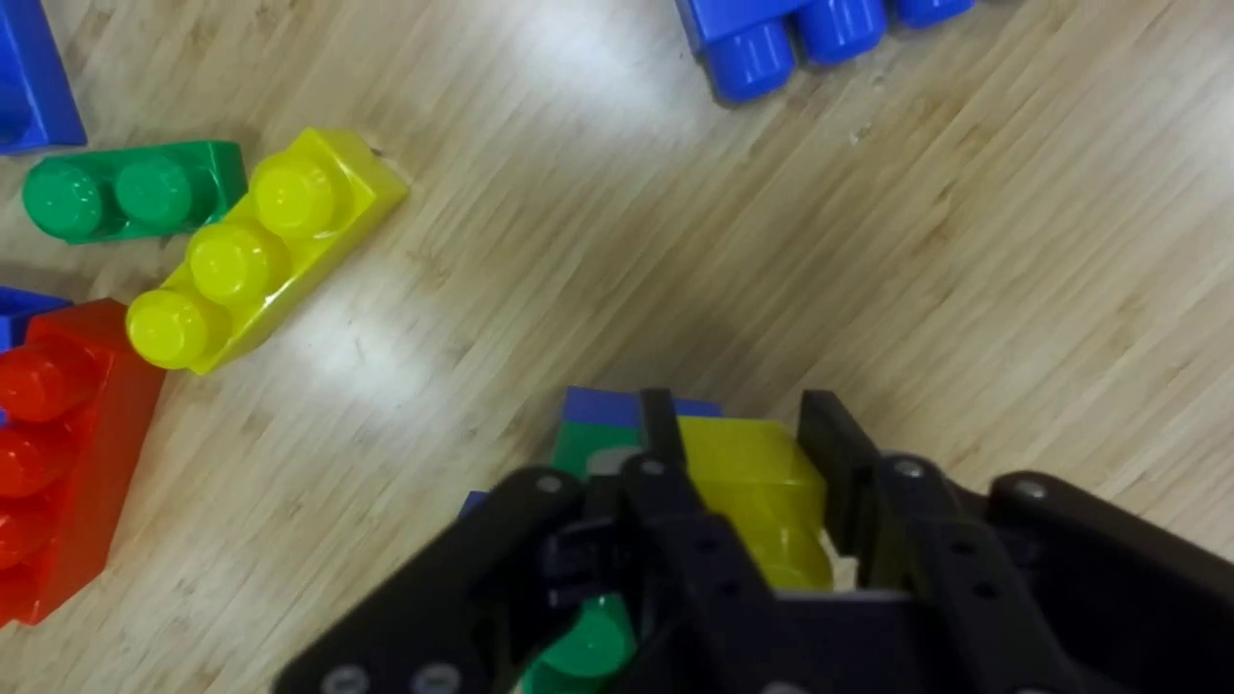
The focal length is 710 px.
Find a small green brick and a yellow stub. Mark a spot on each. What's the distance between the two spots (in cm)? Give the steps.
Small green brick: pixel (147, 191), depth ≈ 23.5 cm
Yellow stub: pixel (328, 191), depth ≈ 22.0 cm
Offset across the image ≈ 6.6 cm
Depth offset = 23.5 - 22.0 = 1.5 cm
Total distance = √(offset across the image² + depth offset²) = √(6.6² + 1.5²) = 6.8 cm
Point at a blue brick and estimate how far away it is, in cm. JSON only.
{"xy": [40, 121], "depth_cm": 24.8}
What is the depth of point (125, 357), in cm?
26.0
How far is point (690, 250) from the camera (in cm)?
27.3
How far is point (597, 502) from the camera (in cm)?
12.4
